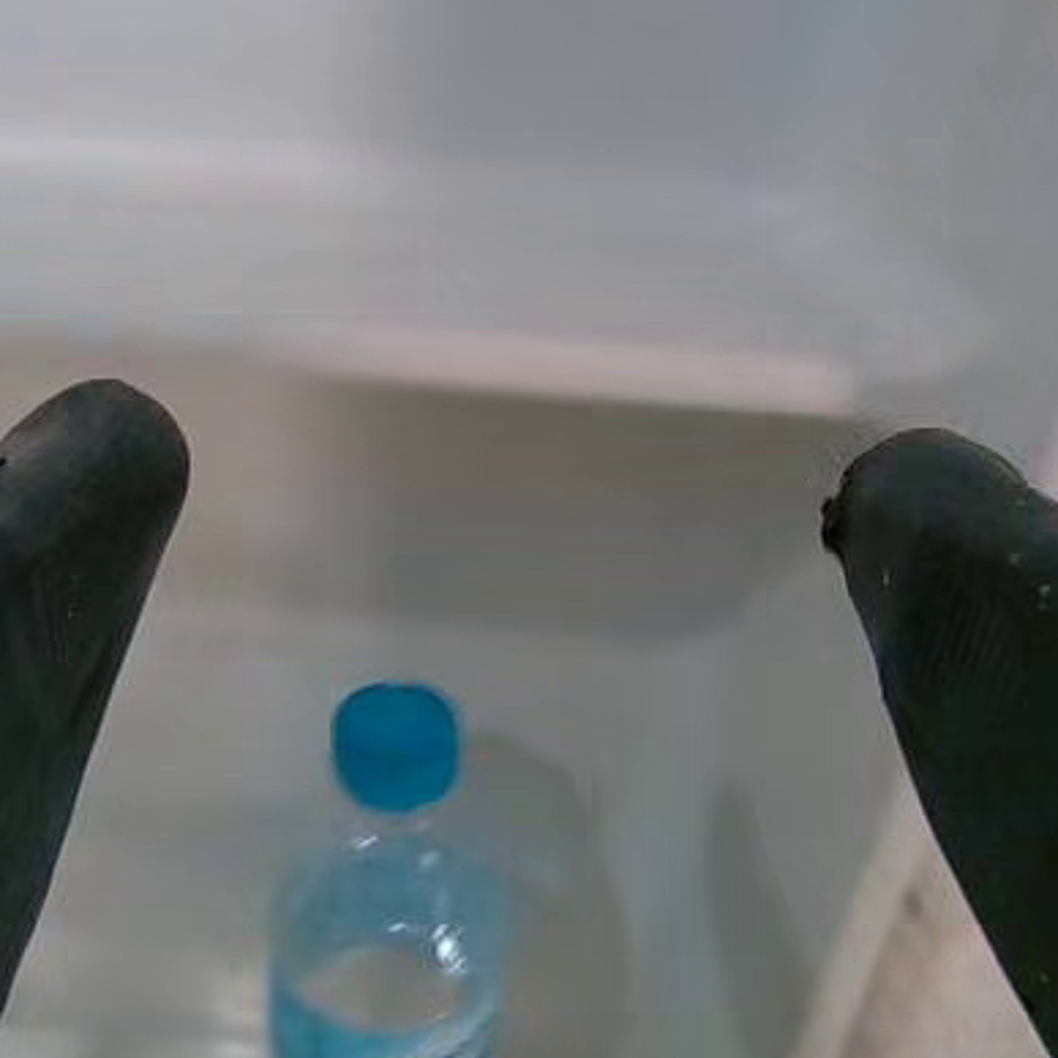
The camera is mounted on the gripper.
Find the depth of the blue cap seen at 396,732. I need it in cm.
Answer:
23 centimeters
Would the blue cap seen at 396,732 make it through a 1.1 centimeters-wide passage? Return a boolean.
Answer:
false
